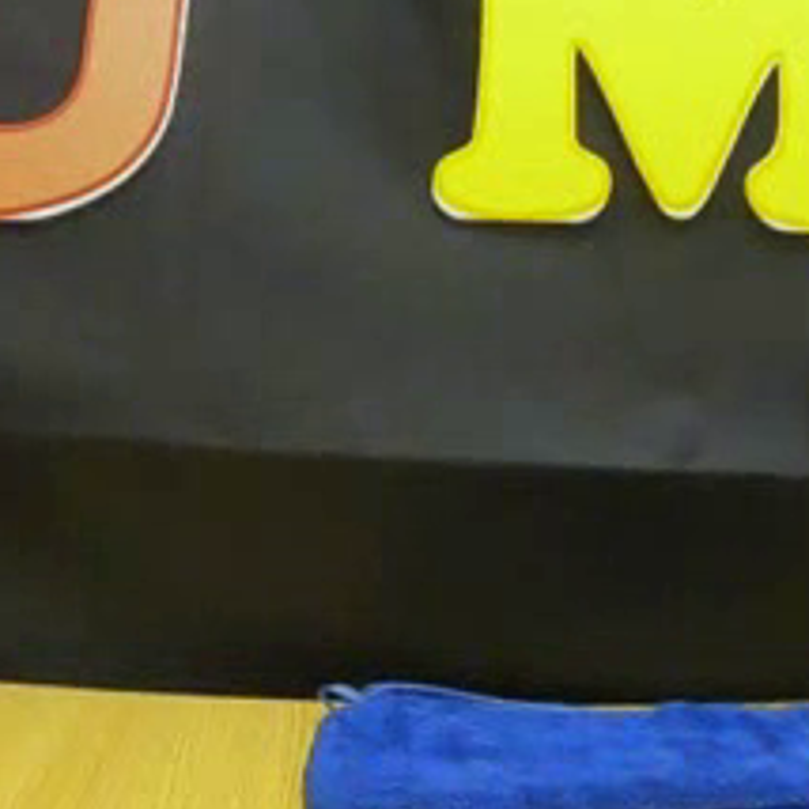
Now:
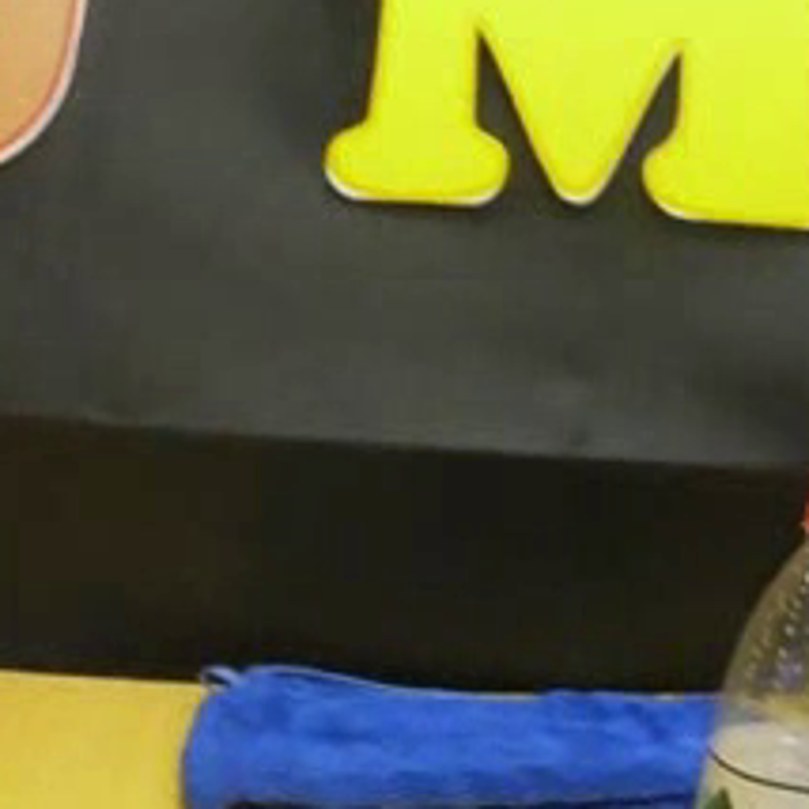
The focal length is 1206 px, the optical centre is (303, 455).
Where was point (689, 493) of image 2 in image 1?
[801, 504]
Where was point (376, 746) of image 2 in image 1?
[495, 762]
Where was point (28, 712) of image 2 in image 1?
[152, 733]
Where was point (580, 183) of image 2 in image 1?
[682, 198]
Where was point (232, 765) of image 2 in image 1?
[354, 782]
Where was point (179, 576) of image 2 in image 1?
[302, 596]
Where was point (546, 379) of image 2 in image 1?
[657, 395]
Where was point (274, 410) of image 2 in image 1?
[390, 430]
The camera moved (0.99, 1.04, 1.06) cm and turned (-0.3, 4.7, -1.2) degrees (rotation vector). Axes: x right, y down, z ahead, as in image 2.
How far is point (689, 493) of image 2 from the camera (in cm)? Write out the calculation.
Same point in image 1: (801, 504)
Lens distortion: too large to triangulate
Estimated depth ≈ 67.7 cm
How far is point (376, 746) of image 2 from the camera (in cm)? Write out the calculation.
Same point in image 1: (495, 762)
Lens distortion: too large to triangulate
Estimated depth ≈ 56.3 cm
